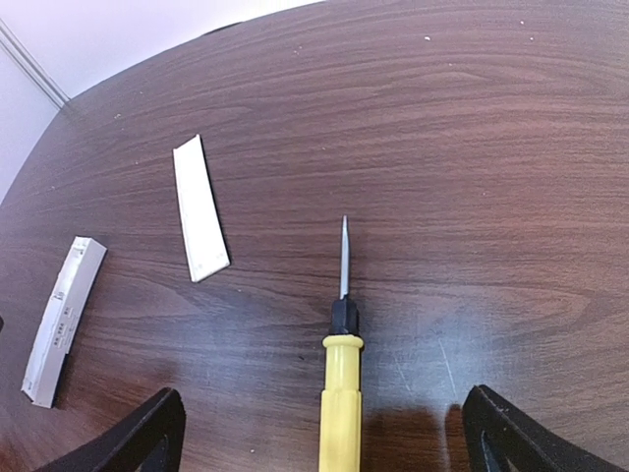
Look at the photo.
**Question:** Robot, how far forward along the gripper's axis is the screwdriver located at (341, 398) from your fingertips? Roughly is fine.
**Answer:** 0.03 m

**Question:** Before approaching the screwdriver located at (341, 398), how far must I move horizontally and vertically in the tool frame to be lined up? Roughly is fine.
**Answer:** 0.01 m to the right and 0.03 m down

